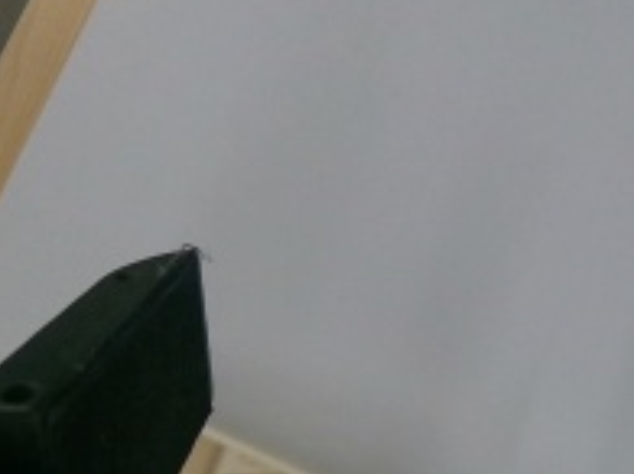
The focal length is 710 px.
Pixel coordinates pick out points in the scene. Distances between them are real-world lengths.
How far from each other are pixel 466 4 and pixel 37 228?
251 mm

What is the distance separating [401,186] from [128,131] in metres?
0.162

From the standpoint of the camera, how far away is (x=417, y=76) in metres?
0.319

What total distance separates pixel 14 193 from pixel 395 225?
0.227m

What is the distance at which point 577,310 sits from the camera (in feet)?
0.843

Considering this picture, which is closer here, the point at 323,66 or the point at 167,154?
the point at 323,66

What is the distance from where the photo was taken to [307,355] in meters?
0.304

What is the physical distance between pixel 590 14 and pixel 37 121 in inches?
11.96

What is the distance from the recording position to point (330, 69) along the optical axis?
34.3 cm

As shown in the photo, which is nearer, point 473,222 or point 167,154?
point 473,222

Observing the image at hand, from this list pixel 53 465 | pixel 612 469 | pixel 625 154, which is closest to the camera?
pixel 53 465

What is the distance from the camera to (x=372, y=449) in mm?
279

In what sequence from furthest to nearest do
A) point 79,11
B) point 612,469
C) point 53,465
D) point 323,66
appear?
1. point 79,11
2. point 323,66
3. point 612,469
4. point 53,465

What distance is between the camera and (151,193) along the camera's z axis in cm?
37.1

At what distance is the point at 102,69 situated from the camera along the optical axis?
1.355ft

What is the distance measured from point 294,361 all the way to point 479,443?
0.288ft

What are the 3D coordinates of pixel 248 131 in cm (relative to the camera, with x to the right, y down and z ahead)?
(-3.2, -5.1, 35.4)

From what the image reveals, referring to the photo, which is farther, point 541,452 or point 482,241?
point 482,241

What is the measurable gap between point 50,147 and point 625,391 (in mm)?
325

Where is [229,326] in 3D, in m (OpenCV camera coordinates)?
(-0.038, 0.040, 0.327)

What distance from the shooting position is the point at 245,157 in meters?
0.350

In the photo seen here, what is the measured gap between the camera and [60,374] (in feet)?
0.233

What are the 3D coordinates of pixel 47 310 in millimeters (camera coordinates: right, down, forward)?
(-134, 37, 380)
